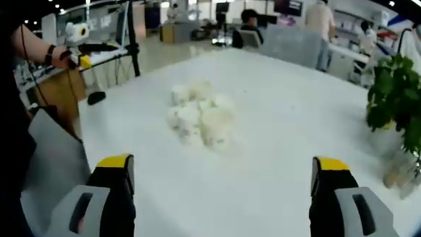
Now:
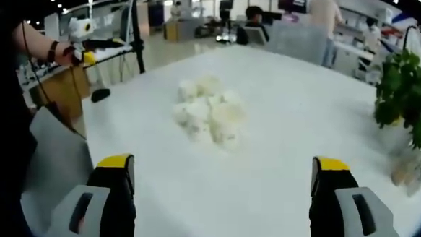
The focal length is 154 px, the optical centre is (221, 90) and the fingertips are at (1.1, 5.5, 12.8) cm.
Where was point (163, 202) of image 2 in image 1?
[158, 203]
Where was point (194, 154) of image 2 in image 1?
[188, 157]
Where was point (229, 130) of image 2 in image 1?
[219, 134]
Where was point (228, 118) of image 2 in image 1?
[219, 122]
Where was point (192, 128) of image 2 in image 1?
[183, 131]
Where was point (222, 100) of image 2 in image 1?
[212, 105]
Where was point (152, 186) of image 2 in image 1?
[149, 189]
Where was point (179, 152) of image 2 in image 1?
[171, 154]
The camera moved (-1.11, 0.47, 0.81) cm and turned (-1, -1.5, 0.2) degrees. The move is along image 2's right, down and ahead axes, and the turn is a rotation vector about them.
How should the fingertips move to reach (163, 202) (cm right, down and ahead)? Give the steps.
Match in image 1: (158, 203)
Lens distortion: too large to triangulate
Estimated depth ≈ 20.6 cm
Right of the camera ≈ -10.4 cm
Down from the camera ≈ 20.1 cm
Offset = (right, down, depth) − fingertips = (-10.4, 20.1, 20.6) − (1.1, 5.5, 12.8) = (-11.5, 14.6, 7.8) cm
If I closed now, would that point be between the fingertips? no
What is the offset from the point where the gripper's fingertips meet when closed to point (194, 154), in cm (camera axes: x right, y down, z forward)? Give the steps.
Match in image 1: (188, 157)
Lens distortion: small
Without the rotation = (188, 157) rotated by (1, 1.5, -0.2) degrees = (193, 154)
Disparity in x = 193 − 194 = -1 px, too small to triangulate
Estimated depth ≈ 31.6 cm
Right of the camera ≈ -6.0 cm
Down from the camera ≈ 14.1 cm
Offset = (right, down, depth) − fingertips = (-6.0, 14.1, 31.6) − (1.1, 5.5, 12.8) = (-7.1, 8.6, 18.8) cm
If I closed now, would that point be between the fingertips? no
